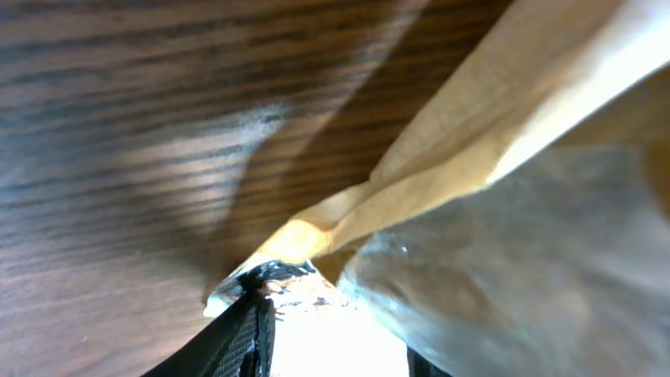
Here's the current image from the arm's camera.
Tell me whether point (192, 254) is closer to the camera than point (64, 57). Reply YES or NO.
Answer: NO
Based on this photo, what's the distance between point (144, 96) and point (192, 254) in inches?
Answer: 1.6 inches
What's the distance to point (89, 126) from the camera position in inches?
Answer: 1.8 inches
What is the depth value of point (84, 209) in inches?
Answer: 2.3 inches
